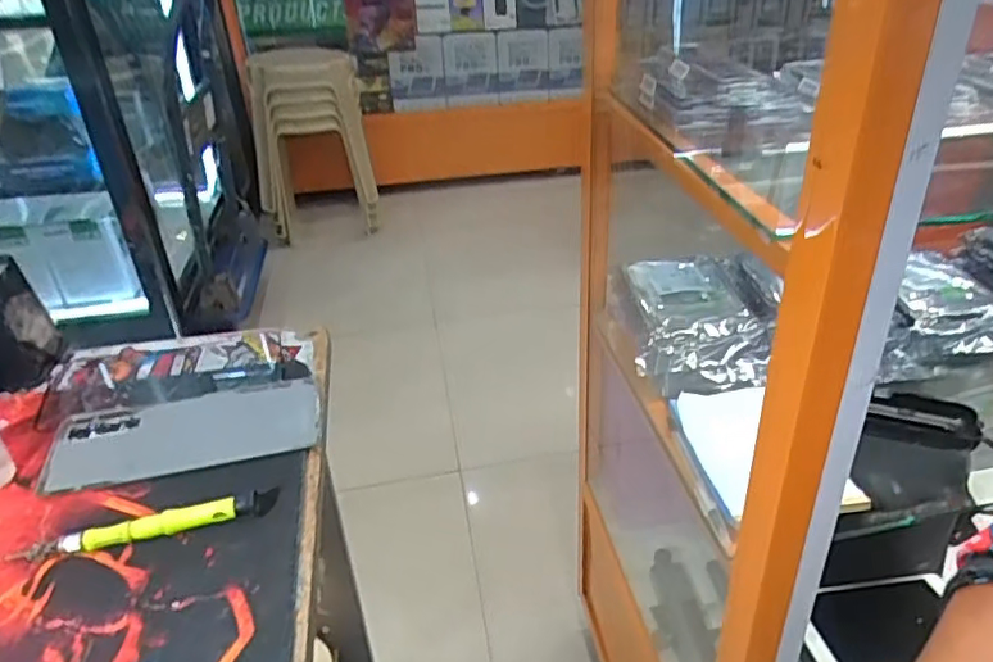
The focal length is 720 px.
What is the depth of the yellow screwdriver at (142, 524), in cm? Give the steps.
Opposite edges: (5, 560), (276, 497)
Real size parallel to the image plane ≈ 15.1 cm
Size in the image = √((276 - 5)² + (560 - 497)²) = 278 px
Depth = focal length · real size / size in the image = 720 · 15.1 / 278 = 39.1 cm
